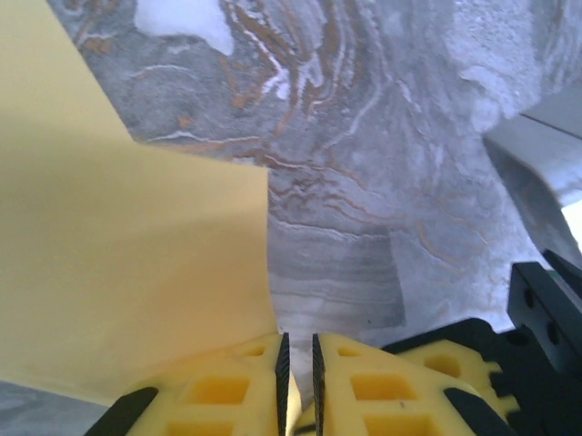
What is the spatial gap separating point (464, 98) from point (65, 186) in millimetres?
143

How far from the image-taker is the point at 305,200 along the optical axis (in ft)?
0.341

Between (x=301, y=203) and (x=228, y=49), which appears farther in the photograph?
(x=301, y=203)

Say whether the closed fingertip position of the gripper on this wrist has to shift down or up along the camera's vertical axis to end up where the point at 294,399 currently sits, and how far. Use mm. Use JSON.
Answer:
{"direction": "down", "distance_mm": 23}

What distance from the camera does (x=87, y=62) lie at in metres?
0.067

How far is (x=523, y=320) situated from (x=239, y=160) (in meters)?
0.108

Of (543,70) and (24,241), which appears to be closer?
(24,241)

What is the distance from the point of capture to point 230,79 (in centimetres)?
8.4

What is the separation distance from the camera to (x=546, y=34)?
0.178 m

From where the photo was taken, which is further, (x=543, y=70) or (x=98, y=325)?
(x=543, y=70)

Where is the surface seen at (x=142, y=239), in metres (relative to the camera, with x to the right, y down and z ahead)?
(-0.032, 0.004, 0.074)

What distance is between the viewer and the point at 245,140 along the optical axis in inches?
3.53

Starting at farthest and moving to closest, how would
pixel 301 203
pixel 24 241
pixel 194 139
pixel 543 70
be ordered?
pixel 543 70 > pixel 301 203 > pixel 194 139 > pixel 24 241

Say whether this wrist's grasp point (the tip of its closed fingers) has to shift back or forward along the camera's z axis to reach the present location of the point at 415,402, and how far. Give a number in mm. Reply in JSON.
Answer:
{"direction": "back", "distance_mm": 34}

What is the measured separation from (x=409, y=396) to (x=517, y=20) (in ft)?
0.568

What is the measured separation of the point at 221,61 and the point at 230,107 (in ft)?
0.034

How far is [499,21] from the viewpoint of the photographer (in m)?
0.150

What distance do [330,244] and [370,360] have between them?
0.045m

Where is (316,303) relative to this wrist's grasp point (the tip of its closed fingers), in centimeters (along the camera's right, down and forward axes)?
(0.5, -0.8, 2.1)

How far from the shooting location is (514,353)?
0.100m

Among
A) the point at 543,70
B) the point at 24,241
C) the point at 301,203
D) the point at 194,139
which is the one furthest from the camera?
the point at 543,70

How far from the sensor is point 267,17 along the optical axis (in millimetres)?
87

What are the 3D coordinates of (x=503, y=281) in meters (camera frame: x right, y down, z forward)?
(0.115, 0.035, 0.197)

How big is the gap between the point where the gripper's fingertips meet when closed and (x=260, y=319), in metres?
0.015

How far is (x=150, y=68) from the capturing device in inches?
2.90

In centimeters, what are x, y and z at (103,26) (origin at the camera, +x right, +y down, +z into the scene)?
(-3.7, -3.7, 6.8)
